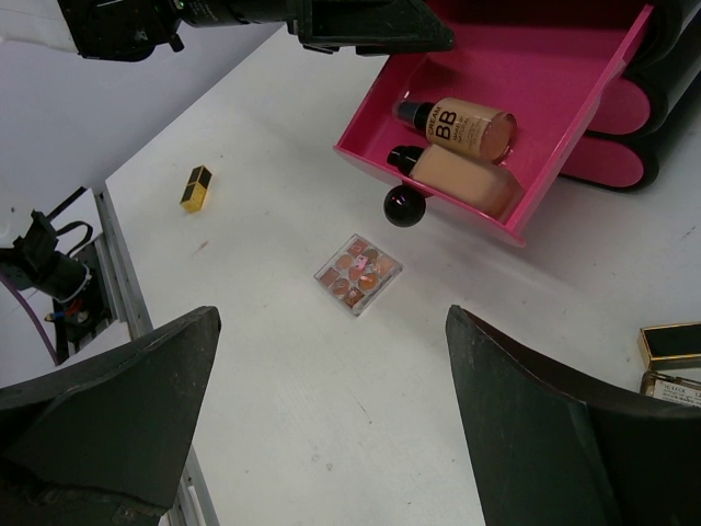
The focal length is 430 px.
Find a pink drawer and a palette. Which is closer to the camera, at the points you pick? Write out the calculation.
Pink drawer: at (533, 59), depth ≈ 30.1 cm
Palette: at (358, 271), depth ≈ 43.5 cm
Compare the depths: 30.1 < 43.5
Closer to the camera: pink drawer
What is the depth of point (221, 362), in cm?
45.8
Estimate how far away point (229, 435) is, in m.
0.405
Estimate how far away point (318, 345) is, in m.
0.414
